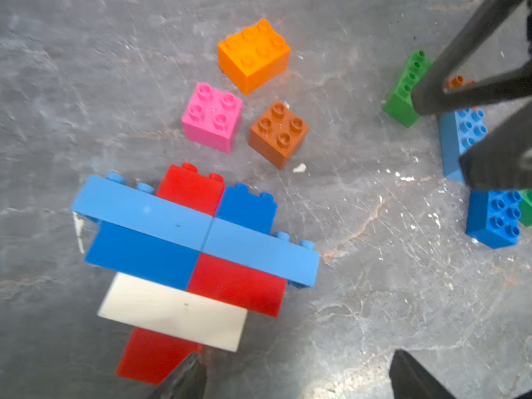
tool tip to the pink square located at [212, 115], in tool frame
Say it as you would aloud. Six centimetres left, seven centimetres up, eleven centimetres forward.
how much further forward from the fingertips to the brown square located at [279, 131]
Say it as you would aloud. Twelve centimetres.
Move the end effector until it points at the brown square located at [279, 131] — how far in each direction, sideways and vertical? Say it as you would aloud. One centimetre left, six centimetres up.
